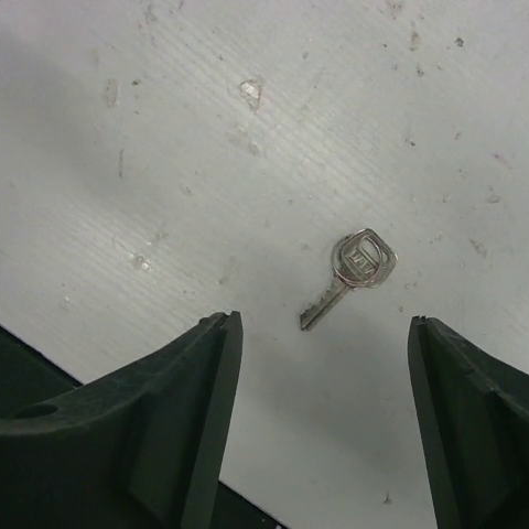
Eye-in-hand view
Input: How far from the camera would you say the small silver key near x=364, y=259 is? (in millimeters) A rough figure will do. Reply in plain English.
Output: The depth is 215 millimeters.
Input: gripper axis vs the small silver key near x=364, y=259: inside 24 millimeters? True or false?
Output: false
